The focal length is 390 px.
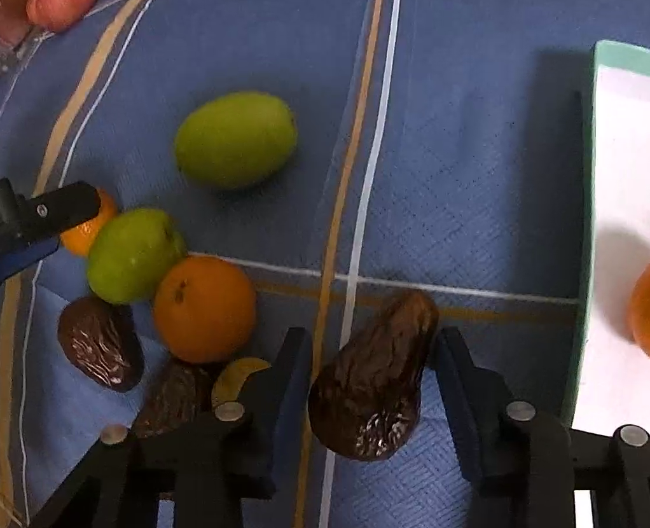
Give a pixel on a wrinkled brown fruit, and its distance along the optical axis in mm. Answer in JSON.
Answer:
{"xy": [371, 383], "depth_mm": 103}

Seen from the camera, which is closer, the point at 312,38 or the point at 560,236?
the point at 560,236

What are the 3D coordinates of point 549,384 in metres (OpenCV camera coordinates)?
(0.073, 0.042, 0.110)

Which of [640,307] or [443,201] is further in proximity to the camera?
[443,201]

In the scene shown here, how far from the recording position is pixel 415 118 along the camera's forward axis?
14.7cm

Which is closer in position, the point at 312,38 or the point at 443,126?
the point at 443,126

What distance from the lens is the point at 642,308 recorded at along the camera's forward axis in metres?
0.087

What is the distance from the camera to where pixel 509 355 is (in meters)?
0.117

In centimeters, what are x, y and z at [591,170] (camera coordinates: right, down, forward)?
(8.0, -2.7, 9.5)

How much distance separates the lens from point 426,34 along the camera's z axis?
0.509ft

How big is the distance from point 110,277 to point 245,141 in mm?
77

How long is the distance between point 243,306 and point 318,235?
0.040 metres

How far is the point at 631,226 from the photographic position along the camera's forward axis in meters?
0.110

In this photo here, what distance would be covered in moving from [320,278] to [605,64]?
0.458 feet

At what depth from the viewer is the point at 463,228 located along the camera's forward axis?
0.434ft

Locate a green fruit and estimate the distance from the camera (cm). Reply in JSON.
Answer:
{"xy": [235, 139], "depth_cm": 13.6}

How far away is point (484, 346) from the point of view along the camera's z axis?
0.121m

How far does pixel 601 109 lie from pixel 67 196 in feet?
0.759

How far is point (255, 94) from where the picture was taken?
5.56 inches
